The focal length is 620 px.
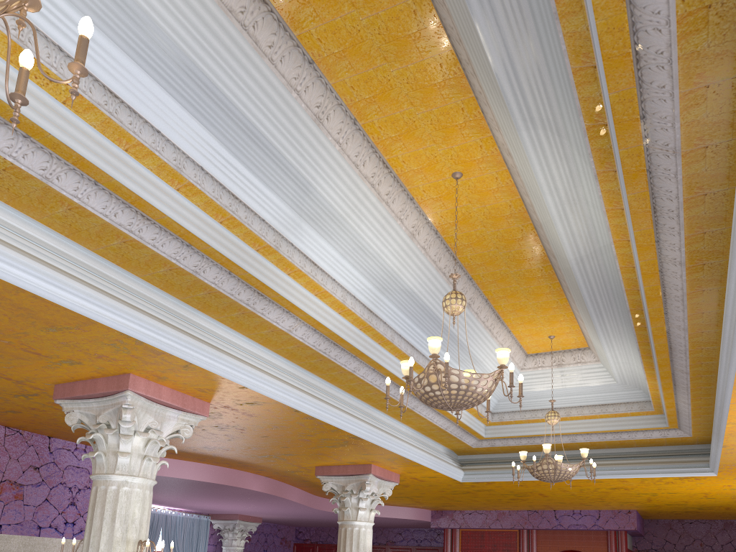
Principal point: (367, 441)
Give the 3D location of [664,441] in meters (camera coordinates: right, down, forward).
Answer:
(4.64, 0.00, 9.64)

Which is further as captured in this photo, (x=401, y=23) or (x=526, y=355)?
(x=526, y=355)

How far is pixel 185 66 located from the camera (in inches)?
142

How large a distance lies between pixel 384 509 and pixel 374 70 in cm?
1215

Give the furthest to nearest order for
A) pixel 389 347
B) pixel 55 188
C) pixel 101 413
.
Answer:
pixel 389 347 → pixel 101 413 → pixel 55 188

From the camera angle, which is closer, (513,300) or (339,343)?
(339,343)

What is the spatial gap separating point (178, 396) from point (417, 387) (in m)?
2.59

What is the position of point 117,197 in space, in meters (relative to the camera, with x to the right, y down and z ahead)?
(-1.62, -1.58, 3.98)

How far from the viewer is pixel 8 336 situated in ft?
15.6

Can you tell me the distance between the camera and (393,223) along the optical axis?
5.59 m

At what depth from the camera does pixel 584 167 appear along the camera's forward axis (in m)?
4.19

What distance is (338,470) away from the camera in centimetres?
991

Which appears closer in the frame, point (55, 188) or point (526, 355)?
point (55, 188)

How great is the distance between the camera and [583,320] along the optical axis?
24.5 ft

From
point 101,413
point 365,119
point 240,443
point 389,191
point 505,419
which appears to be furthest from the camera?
point 505,419

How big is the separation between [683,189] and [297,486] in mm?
10169

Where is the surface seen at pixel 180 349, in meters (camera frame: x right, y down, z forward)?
(-1.53, -0.75, 5.00)

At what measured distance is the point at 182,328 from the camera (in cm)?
511

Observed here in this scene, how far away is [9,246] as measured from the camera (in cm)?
374

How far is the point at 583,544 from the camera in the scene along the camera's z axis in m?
14.7

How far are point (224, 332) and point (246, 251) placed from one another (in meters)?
1.15

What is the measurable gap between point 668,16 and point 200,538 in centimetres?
1591

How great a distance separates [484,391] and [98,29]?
10.8 feet
